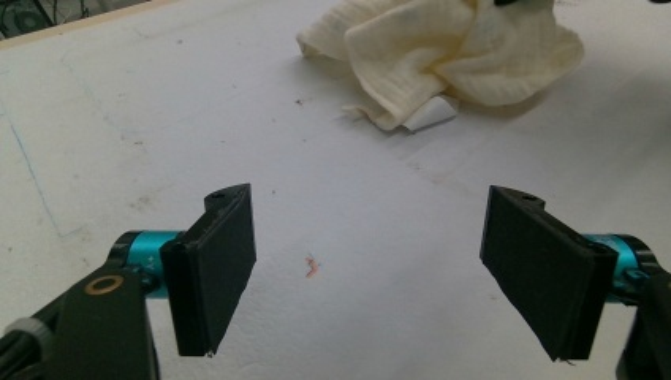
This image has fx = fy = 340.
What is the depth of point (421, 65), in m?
0.25
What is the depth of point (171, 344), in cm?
14.8
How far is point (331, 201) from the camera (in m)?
0.20
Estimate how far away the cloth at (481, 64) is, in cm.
25.2
